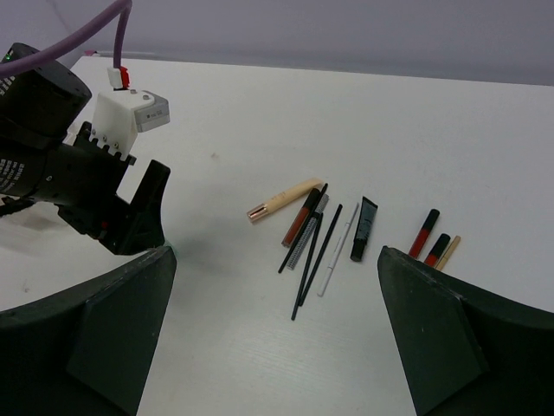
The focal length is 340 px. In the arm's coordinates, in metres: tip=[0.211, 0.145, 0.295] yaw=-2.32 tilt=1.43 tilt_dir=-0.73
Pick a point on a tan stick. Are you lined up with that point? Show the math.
Tan stick: pixel (447, 252)
Going straight down, the gripper lands at: (311, 362)
Offset right in the picture ≈ 0.183 m
Offset up in the picture ≈ 0.129 m
Picture right, in the arm's axes = (cos(yaw), sin(yaw)) = (cos(-2.32), sin(-2.32)) = (-0.681, -0.732)
Picture up, in the arm's axes = (-sin(yaw), cos(yaw)) = (0.732, -0.681)
Move = offset right * picture right + offset up * picture up = 0.183 * (-0.681, -0.732) + 0.129 * (0.732, -0.681) = (-0.030, -0.222) m
Goal = tip + move = (0.211, 0.145) + (-0.030, -0.222) = (0.181, -0.077) m
Distance to move = sqrt((-0.030)^2 + (-0.222)^2) = 0.224 m
Lined up (within 0.02 m)? 0.224 >= 0.02, so no
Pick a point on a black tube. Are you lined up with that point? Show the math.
Black tube: pixel (363, 230)
Going straight down, the gripper lands at: (311, 362)
Offset right in the picture ≈ 0.079 m
Offset up in the picture ≈ 0.163 m
Picture right, in the arm's axes = (cos(yaw), sin(yaw)) = (cos(-2.32), sin(-2.32)) = (-0.681, -0.732)
Picture up, in the arm's axes = (-sin(yaw), cos(yaw)) = (0.732, -0.681)
Move = offset right * picture right + offset up * picture up = 0.079 * (-0.681, -0.732) + 0.163 * (0.732, -0.681) = (0.066, -0.169) m
Goal = tip + move = (0.211, 0.145) + (0.066, -0.169) = (0.277, -0.024) m
Distance to move = sqrt(0.066^2 + (-0.169)^2) = 0.181 m
Lined up (within 0.02 m)? 0.181 >= 0.02, so no
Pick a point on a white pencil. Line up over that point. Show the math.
White pencil: pixel (337, 251)
Going straight down, the gripper lands at: (311, 362)
Offset right in the picture ≈ 0.041 m
Offset up in the picture ≈ 0.139 m
Picture right, in the arm's axes = (cos(yaw), sin(yaw)) = (cos(-2.32), sin(-2.32)) = (-0.681, -0.732)
Picture up, in the arm's axes = (-sin(yaw), cos(yaw)) = (0.732, -0.681)
Move = offset right * picture right + offset up * picture up = 0.041 * (-0.681, -0.732) + 0.139 * (0.732, -0.681) = (0.074, -0.125) m
Goal = tip + move = (0.211, 0.145) + (0.074, -0.125) = (0.285, 0.020) m
Distance to move = sqrt(0.074^2 + (-0.125)^2) = 0.145 m
Lined up before moving (within 0.02 m)? 0.145 >= 0.02, so no
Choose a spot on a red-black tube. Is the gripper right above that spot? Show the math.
Red-black tube: pixel (300, 219)
Going straight down, the gripper lands at: (311, 362)
Offset right in the picture ≈ -0.007 m
Offset up in the picture ≈ 0.191 m
Picture right, in the arm's axes = (cos(yaw), sin(yaw)) = (cos(-2.32), sin(-2.32)) = (-0.681, -0.732)
Picture up, in the arm's axes = (-sin(yaw), cos(yaw)) = (0.732, -0.681)
Move = offset right * picture right + offset up * picture up = -0.007 * (-0.681, -0.732) + 0.191 * (0.732, -0.681) = (0.145, -0.125) m
Goal = tip + move = (0.211, 0.145) + (0.145, -0.125) = (0.356, 0.020) m
Distance to move = sqrt(0.145^2 + (-0.125)^2) = 0.191 m
Lined up (within 0.02 m)? 0.191 >= 0.02, so no
